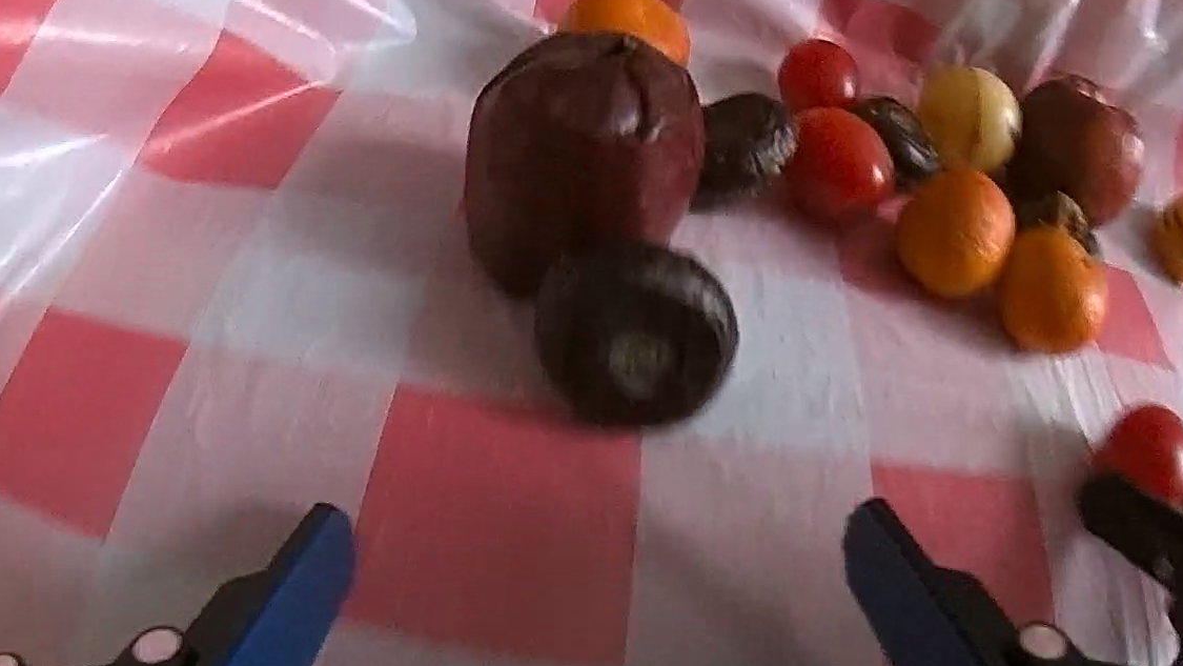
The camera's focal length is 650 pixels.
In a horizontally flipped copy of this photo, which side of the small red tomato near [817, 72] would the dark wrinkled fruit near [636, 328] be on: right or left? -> right
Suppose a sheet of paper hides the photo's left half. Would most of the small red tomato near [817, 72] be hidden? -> no
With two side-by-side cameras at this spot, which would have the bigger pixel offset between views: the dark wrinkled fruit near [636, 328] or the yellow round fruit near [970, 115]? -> the dark wrinkled fruit
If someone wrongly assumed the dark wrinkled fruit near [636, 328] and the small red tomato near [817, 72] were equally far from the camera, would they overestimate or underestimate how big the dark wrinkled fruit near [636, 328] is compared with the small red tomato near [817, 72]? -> overestimate
